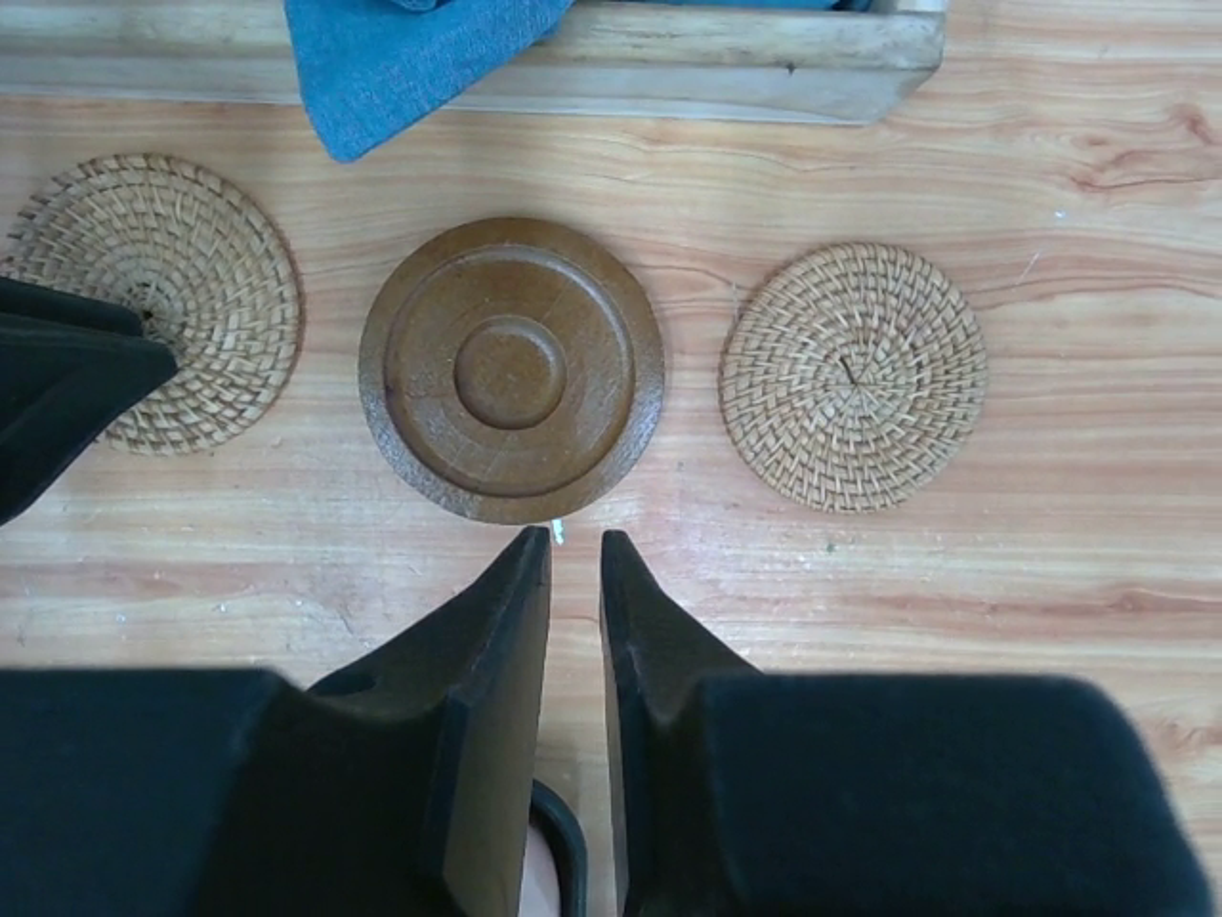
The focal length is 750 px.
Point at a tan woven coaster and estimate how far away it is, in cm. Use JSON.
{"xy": [854, 371], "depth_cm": 27.3}
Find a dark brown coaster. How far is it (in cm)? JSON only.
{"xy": [510, 344], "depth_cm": 26.8}
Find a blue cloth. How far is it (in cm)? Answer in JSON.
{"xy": [379, 62], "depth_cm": 18.6}
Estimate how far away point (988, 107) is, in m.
0.27
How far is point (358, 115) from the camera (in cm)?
18.9
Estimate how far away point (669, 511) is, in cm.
28.3
